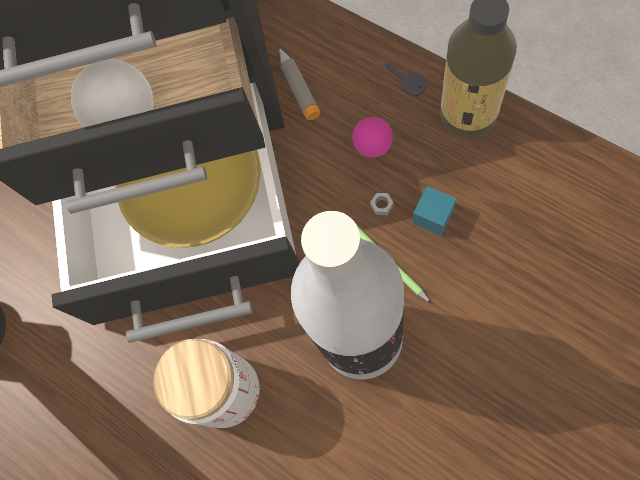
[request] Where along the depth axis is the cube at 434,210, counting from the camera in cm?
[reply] 62.7 centimetres.
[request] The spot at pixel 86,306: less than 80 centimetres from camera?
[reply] Yes.
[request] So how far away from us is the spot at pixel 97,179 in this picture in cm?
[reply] 56.9 centimetres.
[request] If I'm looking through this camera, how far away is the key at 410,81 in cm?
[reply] 70.1 centimetres.
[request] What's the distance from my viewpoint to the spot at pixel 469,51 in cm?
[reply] 55.8 centimetres.
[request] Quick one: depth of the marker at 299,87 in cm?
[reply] 69.8 centimetres.
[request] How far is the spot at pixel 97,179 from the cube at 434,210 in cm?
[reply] 30.0 centimetres.
